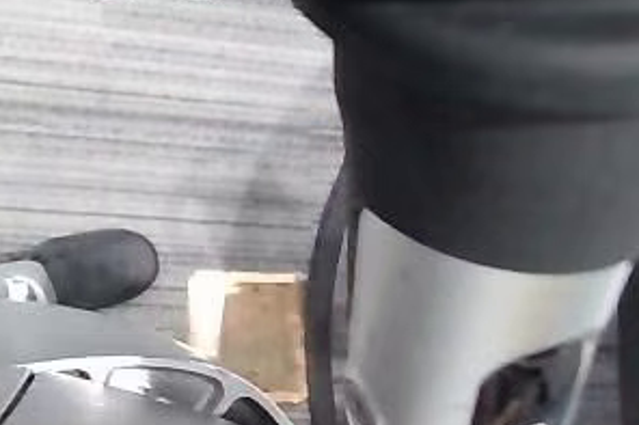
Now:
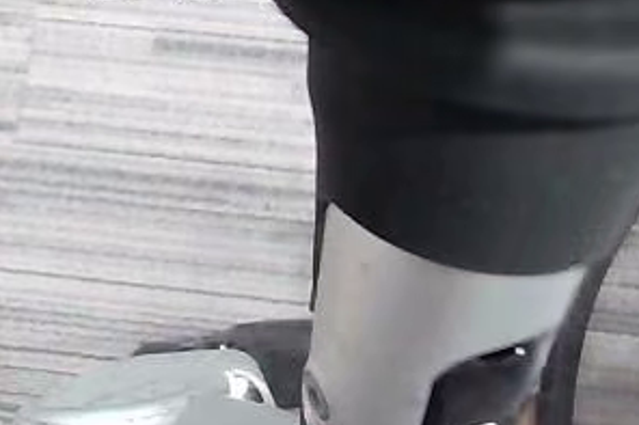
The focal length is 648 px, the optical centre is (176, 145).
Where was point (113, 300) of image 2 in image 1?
out of view
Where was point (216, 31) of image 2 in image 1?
out of view
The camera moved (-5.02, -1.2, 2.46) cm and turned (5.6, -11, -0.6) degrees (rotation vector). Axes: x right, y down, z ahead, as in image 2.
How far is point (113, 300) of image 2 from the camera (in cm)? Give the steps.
Match in image 1: out of view, so can't triangulate
Depth by eye ≈ 50.2 cm
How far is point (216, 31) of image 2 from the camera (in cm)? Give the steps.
Match in image 1: out of view, so can't triangulate
Depth by eye ≈ 56.9 cm
